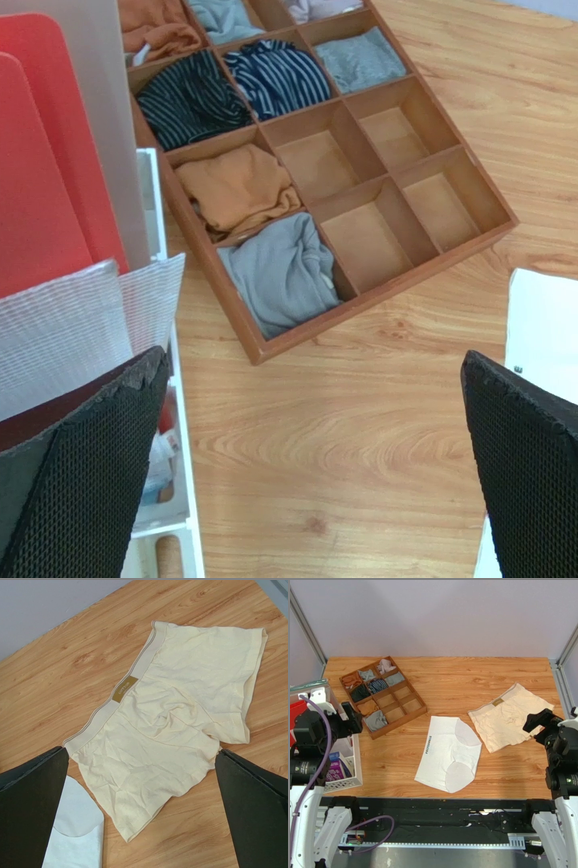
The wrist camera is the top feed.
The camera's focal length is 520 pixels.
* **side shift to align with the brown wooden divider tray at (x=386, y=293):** 6 centimeters right
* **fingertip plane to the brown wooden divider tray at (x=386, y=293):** 19 centimeters
